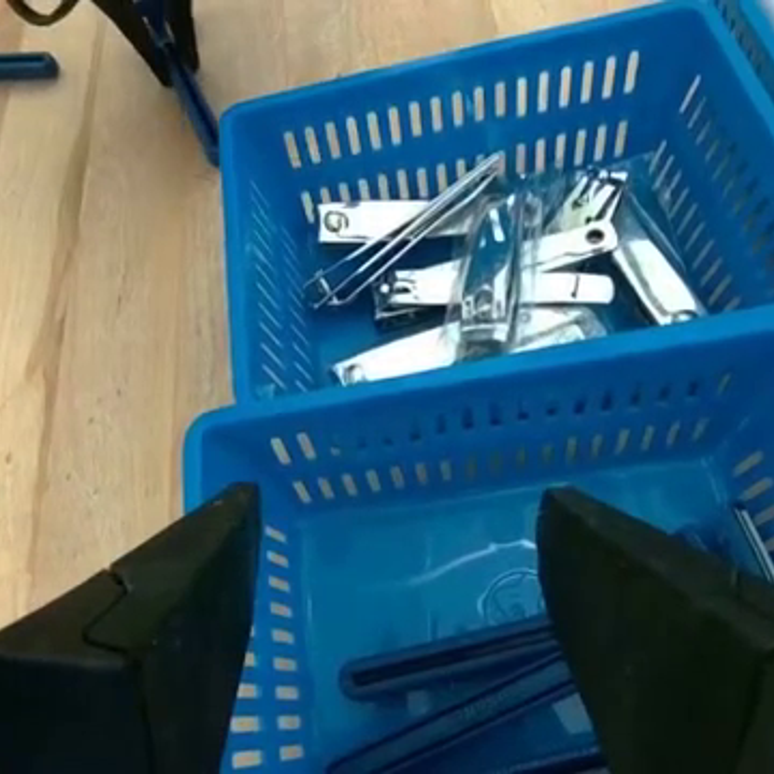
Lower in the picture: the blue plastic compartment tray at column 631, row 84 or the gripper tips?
The gripper tips.
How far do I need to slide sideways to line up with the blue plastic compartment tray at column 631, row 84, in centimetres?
Right 8.8 centimetres.
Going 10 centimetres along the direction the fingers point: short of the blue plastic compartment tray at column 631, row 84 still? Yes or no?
Yes.
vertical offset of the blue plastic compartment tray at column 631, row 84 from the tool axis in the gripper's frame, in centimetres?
Up 7.0 centimetres.
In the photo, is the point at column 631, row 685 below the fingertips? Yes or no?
Yes.
